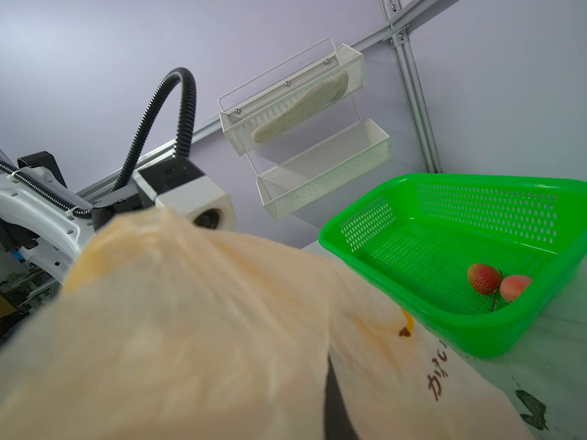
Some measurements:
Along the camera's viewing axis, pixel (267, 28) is 590 mm out.
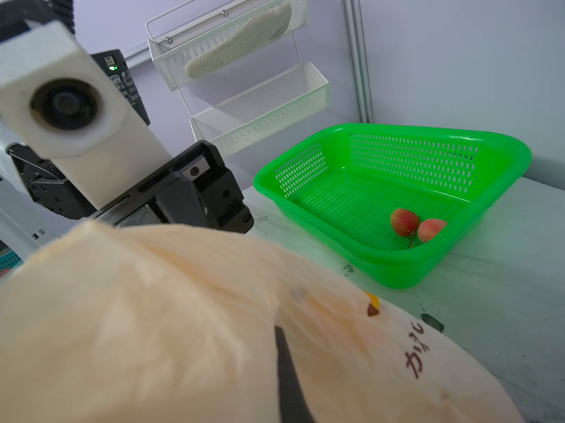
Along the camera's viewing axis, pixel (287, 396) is 64 mm out.
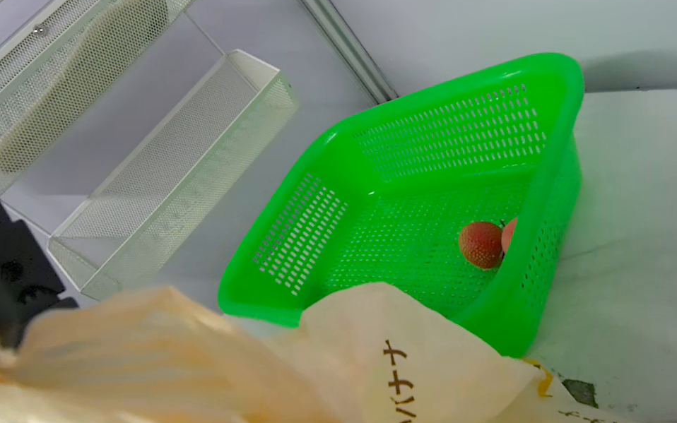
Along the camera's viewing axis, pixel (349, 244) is 593 mm out.
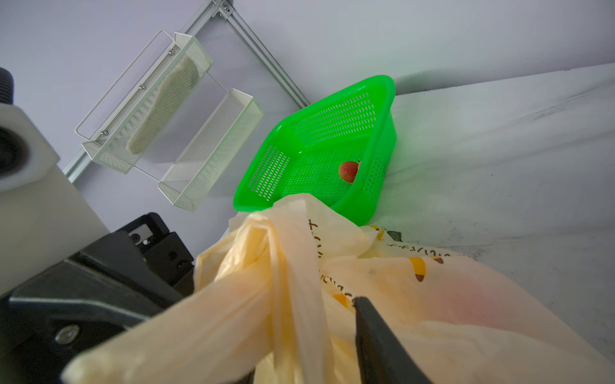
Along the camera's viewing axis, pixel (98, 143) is 531 mm out.
